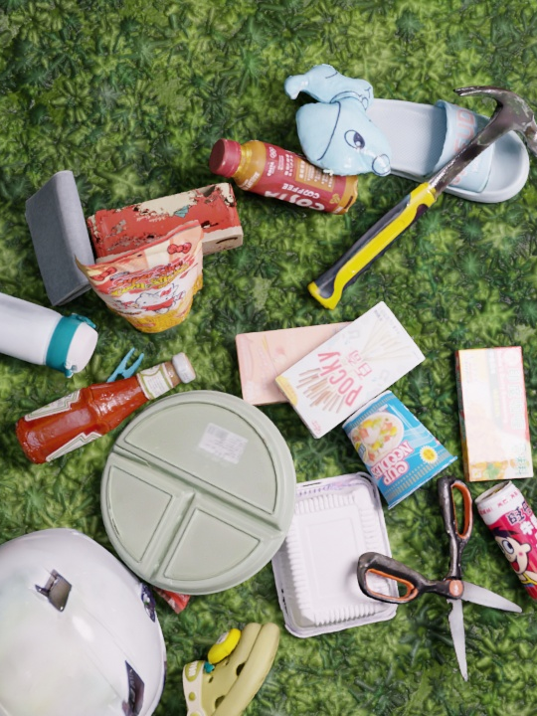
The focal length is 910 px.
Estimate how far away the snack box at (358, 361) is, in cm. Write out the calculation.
Edge pixels: (295, 410), (404, 328)
True span ≈ 15.7 cm
Span in the image = √((404 − 295)² + (410 − 328)²) = 136 px
Depth = focal length × true span ÷ span in the image = 910 × 15.7 ÷ 136 = 105.1 cm
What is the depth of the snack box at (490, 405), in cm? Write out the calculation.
Edge pixels: (488, 348), (500, 479)
True span ≈ 15.6 cm
Span in the image = √((500 − 488)² + (479 − 348)²) = 132 px
Depth = focal length × true span ÷ span in the image = 910 × 15.6 ÷ 132 = 107.5 cm
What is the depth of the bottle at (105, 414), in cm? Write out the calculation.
Edge pixels: (21, 446), (190, 362)
True span ≈ 21.2 cm
Span in the image = √((190 − 21)² + (446 − 362)²) = 189 px
Depth = focal length × true span ÷ span in the image = 910 × 21.2 ÷ 189 = 102.1 cm
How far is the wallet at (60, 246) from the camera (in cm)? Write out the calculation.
Edge pixels: (45, 183), (76, 297)
True span ≈ 13.4 cm
Span in the image = √((76 − 45)² + (297 − 183)²) = 118 px
Depth = focal length × true span ÷ span in the image = 910 × 13.4 ÷ 118 = 103.3 cm
